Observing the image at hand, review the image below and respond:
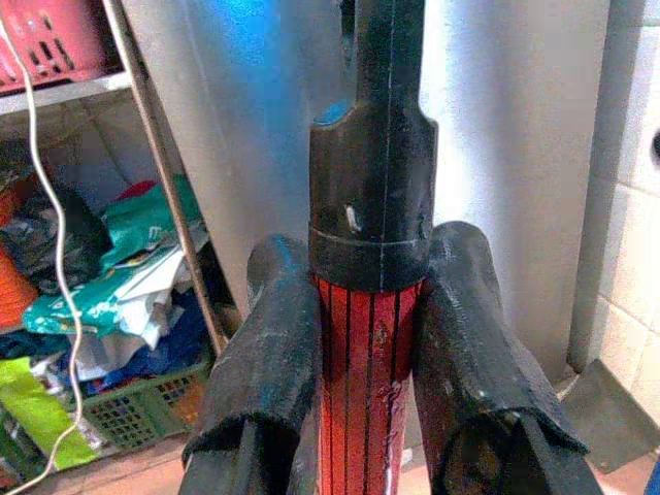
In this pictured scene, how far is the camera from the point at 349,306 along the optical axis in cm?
7.5

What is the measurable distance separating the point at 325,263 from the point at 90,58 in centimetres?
72.5

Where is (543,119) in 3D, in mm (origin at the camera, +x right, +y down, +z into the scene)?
(292, -173, 568)

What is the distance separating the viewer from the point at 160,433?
942 mm

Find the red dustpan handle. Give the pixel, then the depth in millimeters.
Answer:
(363, 341), 79 millimeters

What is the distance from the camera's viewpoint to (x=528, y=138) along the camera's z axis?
0.576 m

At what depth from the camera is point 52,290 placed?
76.7cm

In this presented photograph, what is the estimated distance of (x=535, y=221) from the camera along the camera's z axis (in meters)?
0.646

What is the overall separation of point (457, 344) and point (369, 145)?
3.3cm

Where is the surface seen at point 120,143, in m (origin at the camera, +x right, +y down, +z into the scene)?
(-0.503, -0.243, 0.995)

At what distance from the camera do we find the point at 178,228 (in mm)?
777

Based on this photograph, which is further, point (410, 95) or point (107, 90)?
point (107, 90)

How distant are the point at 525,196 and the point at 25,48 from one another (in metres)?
0.744

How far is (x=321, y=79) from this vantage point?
1.549 ft

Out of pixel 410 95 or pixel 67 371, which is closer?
pixel 410 95

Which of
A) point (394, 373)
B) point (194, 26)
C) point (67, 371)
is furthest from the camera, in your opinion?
point (67, 371)

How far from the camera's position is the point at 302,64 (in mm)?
461
